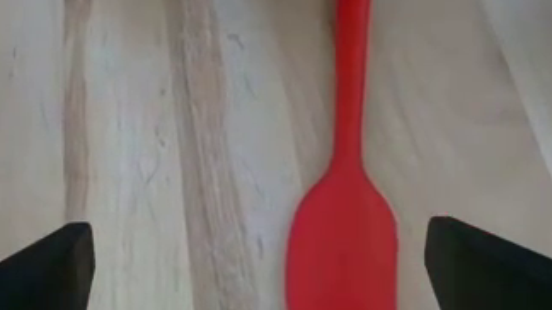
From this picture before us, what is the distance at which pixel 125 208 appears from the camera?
20.7cm

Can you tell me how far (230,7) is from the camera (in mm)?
244

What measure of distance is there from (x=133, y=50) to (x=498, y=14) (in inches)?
6.18

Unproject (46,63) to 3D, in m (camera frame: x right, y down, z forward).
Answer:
(-0.100, -0.040, 0.230)

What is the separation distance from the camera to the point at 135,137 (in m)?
0.218

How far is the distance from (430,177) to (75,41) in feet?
0.519

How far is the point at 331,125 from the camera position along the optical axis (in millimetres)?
224

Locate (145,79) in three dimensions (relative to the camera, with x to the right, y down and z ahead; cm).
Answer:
(-5.5, -3.2, 22.9)

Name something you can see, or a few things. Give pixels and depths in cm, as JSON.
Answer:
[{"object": "long red silicone spatula", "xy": [346, 222], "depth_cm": 20.1}]

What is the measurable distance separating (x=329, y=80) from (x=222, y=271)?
0.089 meters

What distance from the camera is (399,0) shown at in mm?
248

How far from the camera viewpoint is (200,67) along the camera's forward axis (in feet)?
0.760

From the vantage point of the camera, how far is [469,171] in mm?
219

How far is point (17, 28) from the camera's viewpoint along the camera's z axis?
0.775 ft

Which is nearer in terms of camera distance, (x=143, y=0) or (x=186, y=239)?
(x=186, y=239)

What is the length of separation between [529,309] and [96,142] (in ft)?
0.573

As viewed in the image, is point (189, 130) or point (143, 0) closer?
point (189, 130)
